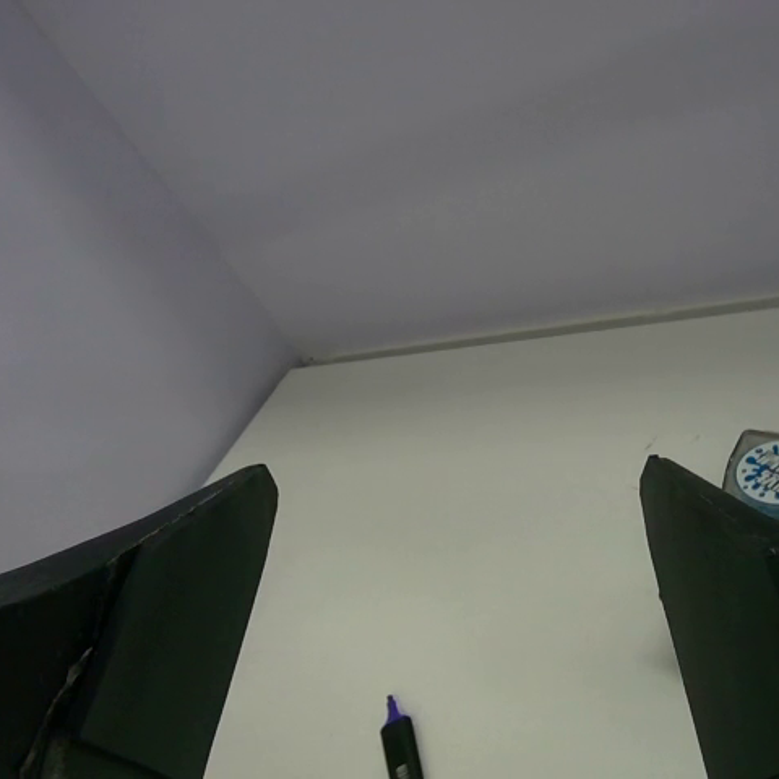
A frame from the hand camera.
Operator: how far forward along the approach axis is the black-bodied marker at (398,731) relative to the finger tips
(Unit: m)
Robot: 0.035m in the pointing direction.
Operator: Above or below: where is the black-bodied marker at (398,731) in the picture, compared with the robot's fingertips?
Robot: In the picture, the black-bodied marker at (398,731) is below the robot's fingertips.
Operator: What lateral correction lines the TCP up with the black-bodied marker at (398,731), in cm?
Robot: Close to 5.6cm to the left.
